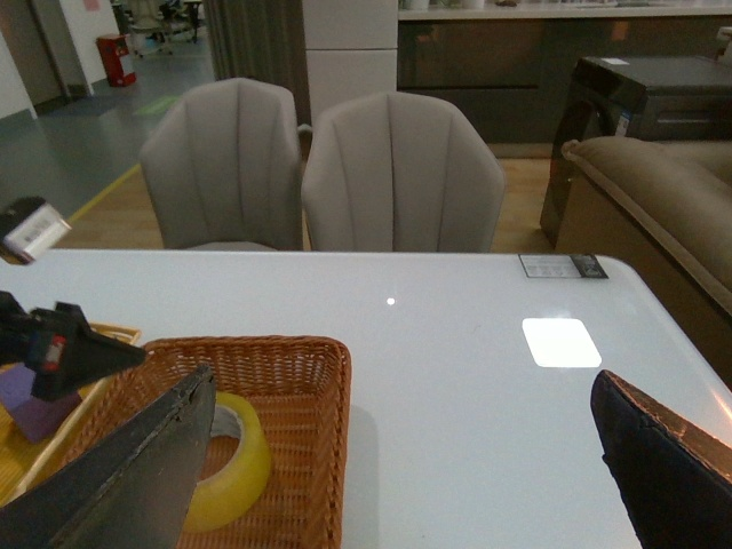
Question: Determine whether pixel (225, 423) is located at a distance greater than 300 millimetres from the camera.
[A] Yes [B] No
Answer: [A] Yes

Question: Pixel (300, 440) or pixel (102, 518), farther from camera?
[A] pixel (300, 440) [B] pixel (102, 518)
Answer: [A] pixel (300, 440)

Question: What's the z-distance of pixel (400, 365) from the camera?
[A] 1865 millimetres [B] 599 millimetres [C] 1057 millimetres [D] 3291 millimetres
Answer: [B] 599 millimetres

Question: Compute the depth of pixel (237, 149) in camera coordinates.
[A] 1112 millimetres [B] 2060 millimetres
Answer: [A] 1112 millimetres

Question: Estimate depth: pixel (682, 520).
[A] 22 millimetres [B] 74 millimetres [C] 40 millimetres
Answer: [B] 74 millimetres

Question: i need the depth for pixel (86, 494)
[A] 63 millimetres [B] 109 millimetres
Answer: [A] 63 millimetres

